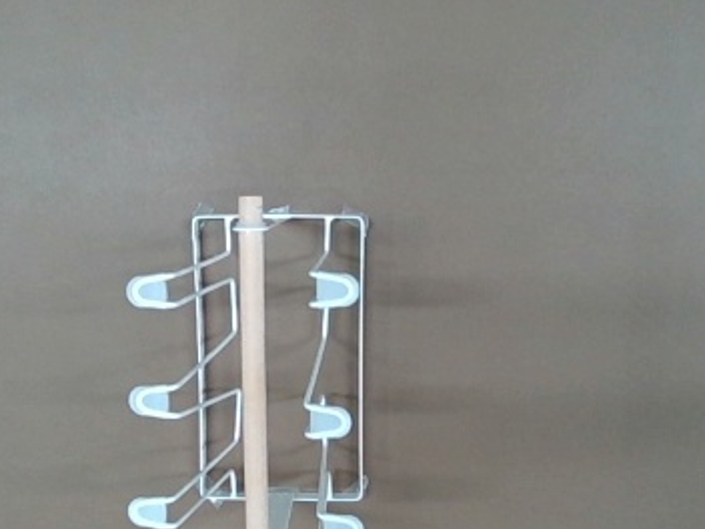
Input: Tell me how far into the scene the point at (59,161) sits, measured from the camera. Answer in a sentence.
Output: The range from the camera to the point at (59,161) is 607 mm.
Input: distance from the point at (553,175) to the point at (513,107)? Answer in a sentence.
Output: The distance separating the point at (553,175) and the point at (513,107) is roughly 59 mm.
Input: Measure how far the point at (463,151) and the point at (617,249) are from each other. Answer in a sentence.
Output: distance from the point at (463,151) to the point at (617,249) is roughly 141 mm
